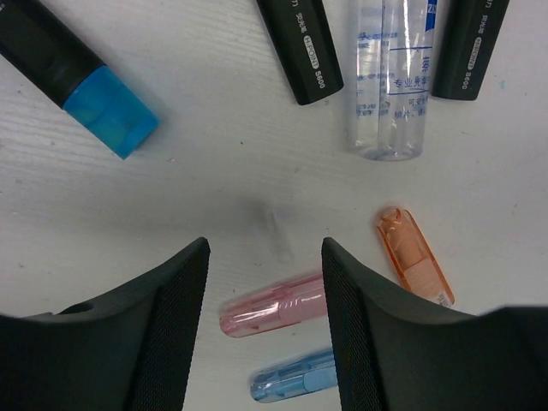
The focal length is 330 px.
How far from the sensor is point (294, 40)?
14.4 centimetres

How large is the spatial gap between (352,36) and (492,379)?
157 millimetres

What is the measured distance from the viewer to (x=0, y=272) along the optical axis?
17.7 cm

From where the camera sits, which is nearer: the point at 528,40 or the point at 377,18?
the point at 377,18

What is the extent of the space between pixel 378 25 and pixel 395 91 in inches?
1.11

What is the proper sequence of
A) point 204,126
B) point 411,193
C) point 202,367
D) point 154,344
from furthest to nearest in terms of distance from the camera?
point 202,367
point 411,193
point 204,126
point 154,344

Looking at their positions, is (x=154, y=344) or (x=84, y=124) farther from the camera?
(x=84, y=124)

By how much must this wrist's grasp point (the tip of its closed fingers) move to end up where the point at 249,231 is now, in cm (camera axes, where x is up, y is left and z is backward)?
(1.1, 0.9, -3.9)

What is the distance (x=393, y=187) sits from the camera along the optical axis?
7.47 inches

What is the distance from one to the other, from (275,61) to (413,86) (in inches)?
2.52

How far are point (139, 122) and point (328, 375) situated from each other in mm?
189

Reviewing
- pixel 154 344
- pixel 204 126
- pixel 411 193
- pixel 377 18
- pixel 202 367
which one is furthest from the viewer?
pixel 202 367

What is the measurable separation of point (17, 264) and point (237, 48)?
0.16m

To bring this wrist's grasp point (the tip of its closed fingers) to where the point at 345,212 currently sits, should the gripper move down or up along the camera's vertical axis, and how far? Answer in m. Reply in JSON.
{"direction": "up", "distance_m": 0.022}

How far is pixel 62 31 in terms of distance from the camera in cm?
13.3

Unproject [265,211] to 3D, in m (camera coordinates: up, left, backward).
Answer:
(-0.002, 0.008, -0.184)

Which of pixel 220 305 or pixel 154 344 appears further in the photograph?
pixel 220 305

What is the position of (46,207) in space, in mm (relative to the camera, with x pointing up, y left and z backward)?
(0, 118, -168)

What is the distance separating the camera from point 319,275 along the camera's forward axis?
204mm

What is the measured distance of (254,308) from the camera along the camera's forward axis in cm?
19.7

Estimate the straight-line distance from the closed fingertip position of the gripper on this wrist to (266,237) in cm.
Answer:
4.3

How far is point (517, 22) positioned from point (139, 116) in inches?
7.49

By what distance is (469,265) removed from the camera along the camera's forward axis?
0.22 meters

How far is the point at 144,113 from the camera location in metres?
0.15

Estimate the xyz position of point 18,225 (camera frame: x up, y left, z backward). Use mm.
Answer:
(-9, 134, -169)

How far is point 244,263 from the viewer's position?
0.637 feet

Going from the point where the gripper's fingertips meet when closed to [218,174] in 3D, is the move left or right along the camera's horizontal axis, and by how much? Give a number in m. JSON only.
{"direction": "left", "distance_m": 0.023}
